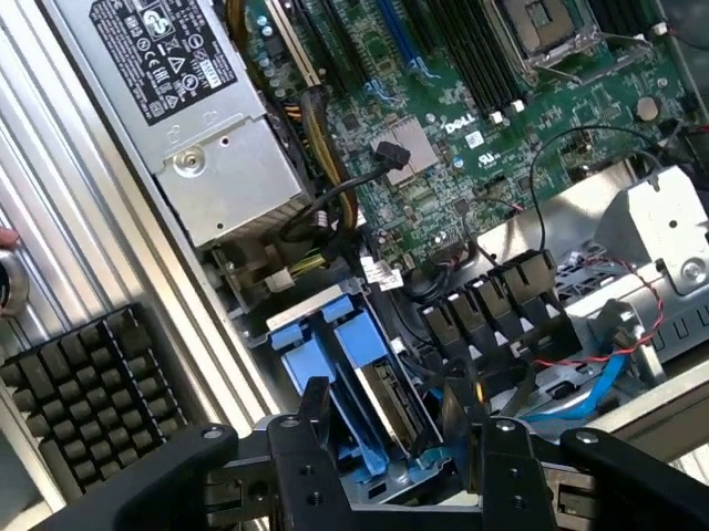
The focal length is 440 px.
### I need to know which of the surface at (39, 144) and the disk seen at (390, 402) is farther from the camera.
The surface at (39, 144).

### Depth ordering question: the surface at (73, 50) in front of the finned heatsink seen at (90, 387) relative to the camera?
Yes.

### what's the gap in depth from the surface at (240, 322) to the surface at (575, 104)
Give it in millimeters.
140 mm.

### Is the blue plastic carrier seen at (360, 344) less than 420 mm from the camera?
Yes.

### Camera-to-surface at (244, 468) range? Give it in millimeters.
95 mm.

### i need the depth for the surface at (435, 125)
Give it in millimeters.
372 mm.

### Are the camera and the surface at (514, 204) more than 200 mm apart?
Yes.

